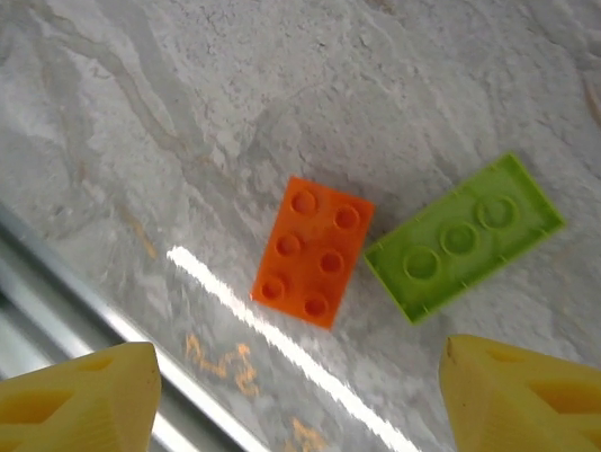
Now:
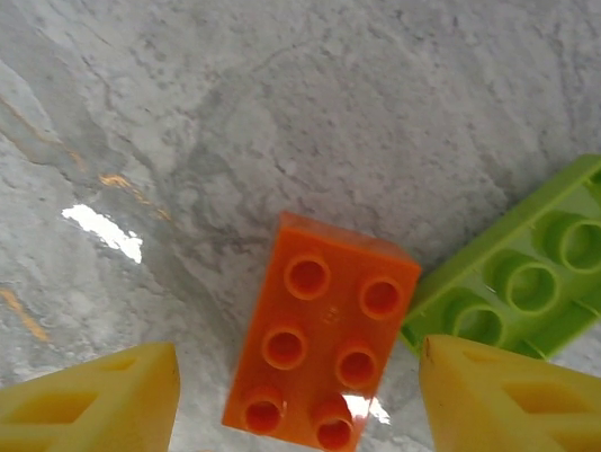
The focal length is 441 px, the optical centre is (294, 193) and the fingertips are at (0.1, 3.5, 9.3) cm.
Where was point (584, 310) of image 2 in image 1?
[497, 258]
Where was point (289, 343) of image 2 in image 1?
[291, 243]
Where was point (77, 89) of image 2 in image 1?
[190, 107]
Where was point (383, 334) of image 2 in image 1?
[347, 242]
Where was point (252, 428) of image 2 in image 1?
[266, 298]
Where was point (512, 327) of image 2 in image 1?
[445, 265]
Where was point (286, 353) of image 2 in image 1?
[288, 250]
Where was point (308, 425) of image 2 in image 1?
[300, 300]
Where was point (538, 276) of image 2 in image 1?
[466, 233]
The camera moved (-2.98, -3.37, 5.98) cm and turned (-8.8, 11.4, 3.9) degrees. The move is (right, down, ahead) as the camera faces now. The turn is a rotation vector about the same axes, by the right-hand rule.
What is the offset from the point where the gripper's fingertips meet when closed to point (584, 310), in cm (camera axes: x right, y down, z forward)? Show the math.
In image 1: (497, 258)
Lens distortion: small
With the camera's turn undone = (497, 258) rotated by (8.8, -11.4, -3.9) degrees = (399, 178)
Shift in x = 399 - 584 = -185 px
Pixels from centre = 399 - 294 = 105 px
Depth = (focal length · move right - pixels from centre · move ahead) / shift = (441 · (-2.98) - 105 · 5.98) / (-185) = (-1314.18 - 627.9) / (-185) = -1942.08 / (-185) = 10.5 cm
Right of the camera = (x - centre x) · depth / focal length = (584 - 294) · 10.5 / 441 = 6.9 cm
Down from the camera = (y - centre y) · depth / focal length = (310 - 193) · 10.5 / 441 = 2.8 cm
From the fingertips = (right, down, depth) - fingertips = (6.9, 2.8, 10.5) - (0.1, 3.5, 9.3) = (6.8, -0.7, 1.2) cm
Would the fingertips close on that exact spot? no
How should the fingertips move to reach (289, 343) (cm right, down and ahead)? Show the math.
In image 1: (291, 243)
Lens distortion: small
With the camera's turn undone = (291, 243) rotated by (8.8, -11.4, -3.9) degrees = (203, 178)
Shift in y = 178 - 343 = -165 px
Pixels from centre = 178 - 193 = -15 px
Depth = (focal length · move down - pixels from centre · move ahead) / shift = (441 · (-3.37) - (-15) · 5.98) / (-165) = (-1486.17 - (-89.7)) / (-165) = -1396.47 / (-165) = 8.5 cm
Right of the camera = (x - centre x) · depth / focal length = (289 - 294) · 8.5 / 441 = -0.1 cm
Down from the camera = (y - centre y) · depth / focal length = (343 - 193) · 8.5 / 441 = 2.9 cm
From the fingertips = (right, down, depth) - fingertips = (-0.1, 2.9, 8.5) - (0.1, 3.5, 9.3) = (-0.2, -0.6, -0.8) cm
Would the fingertips close on that exact spot? yes
